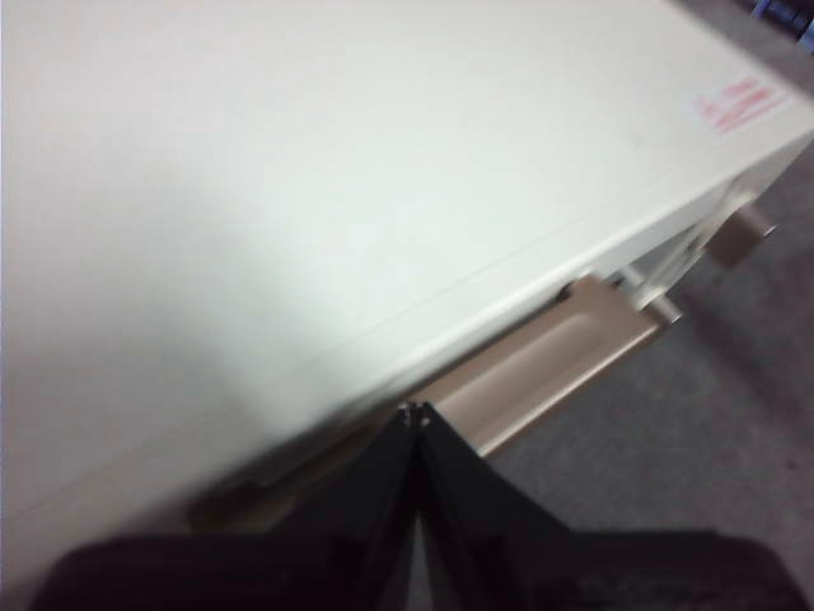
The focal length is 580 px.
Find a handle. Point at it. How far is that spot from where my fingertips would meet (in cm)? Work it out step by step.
Where the fingertips would meet: pixel (421, 445), depth ~ 12.3 cm
Handle: pixel (546, 362), depth ~ 16.6 cm
Ahead = object depth - fingertip depth = 16.6 - 12.3 = 4.3 cm
Right of the fingertips ~ 3.6 cm
Down from the fingertips ~ -1.4 cm
Total distance = sqrt(ahead**2 + right**2 + down**2) = sqrt(4.3**2 + 3.6**2 + (-1.4)**2) = 5.8 cm
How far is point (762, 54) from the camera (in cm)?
70.2
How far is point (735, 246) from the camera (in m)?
0.262
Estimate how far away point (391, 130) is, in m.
0.193
